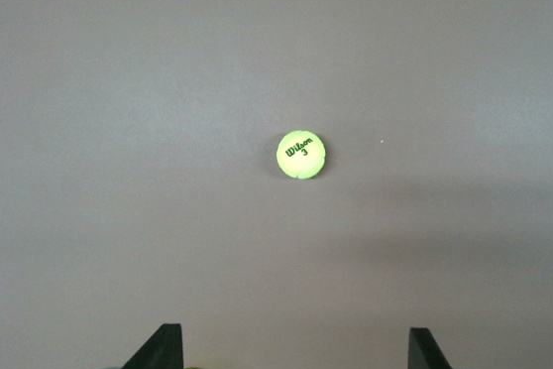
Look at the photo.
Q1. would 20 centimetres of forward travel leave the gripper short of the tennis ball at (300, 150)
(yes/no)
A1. Yes.

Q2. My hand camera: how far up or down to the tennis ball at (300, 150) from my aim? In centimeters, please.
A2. Up by 10.3 centimetres.

